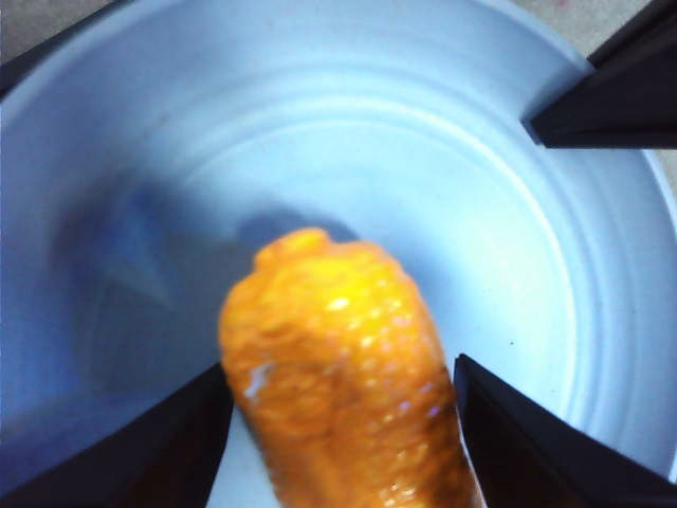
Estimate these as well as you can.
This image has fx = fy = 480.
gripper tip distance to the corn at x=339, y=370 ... 2 centimeters
